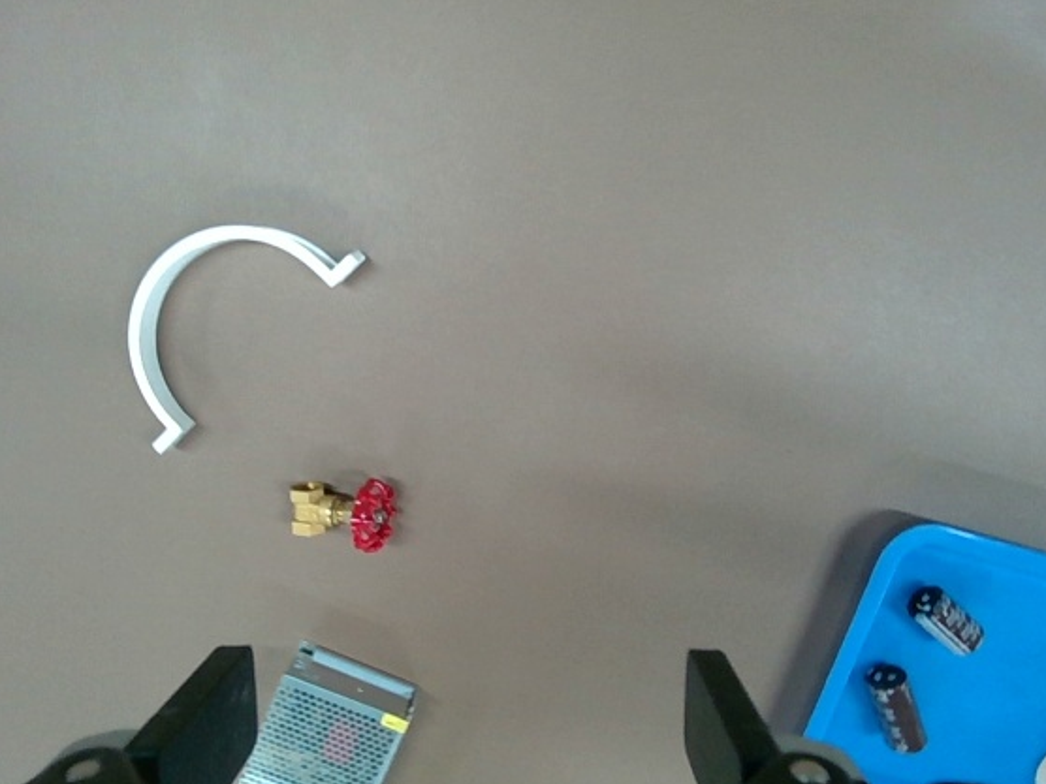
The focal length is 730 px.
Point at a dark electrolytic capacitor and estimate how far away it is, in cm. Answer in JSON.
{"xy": [888, 683], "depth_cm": 53.9}
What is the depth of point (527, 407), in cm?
52.1
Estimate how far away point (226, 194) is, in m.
0.49
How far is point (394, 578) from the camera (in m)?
0.55
